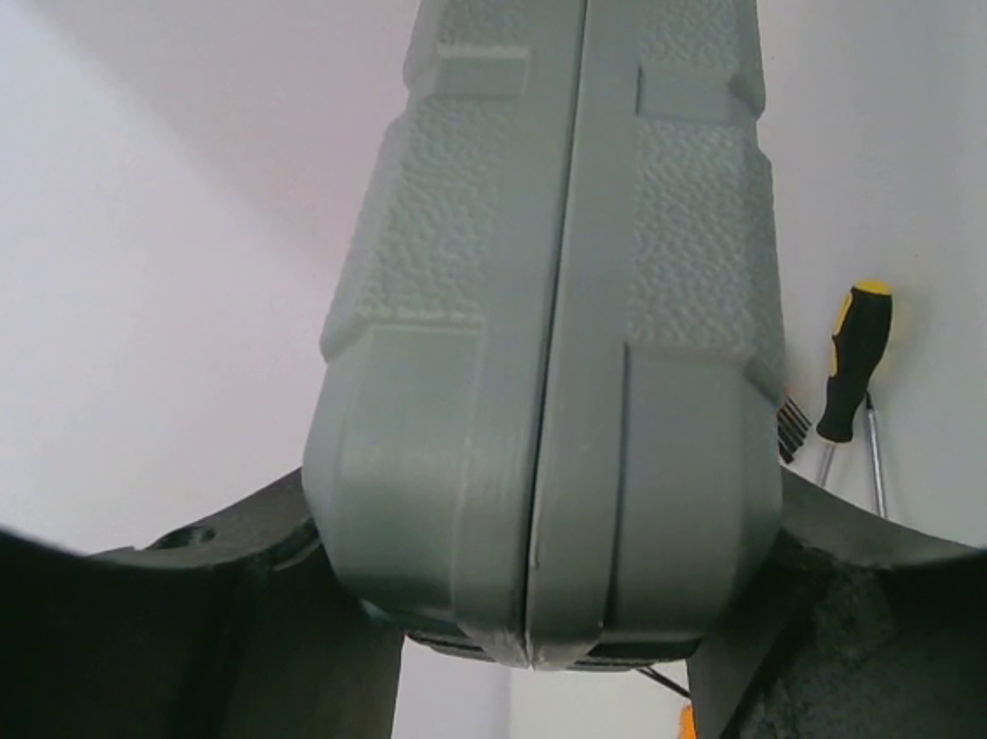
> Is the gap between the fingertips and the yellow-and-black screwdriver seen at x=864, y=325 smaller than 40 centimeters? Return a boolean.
true
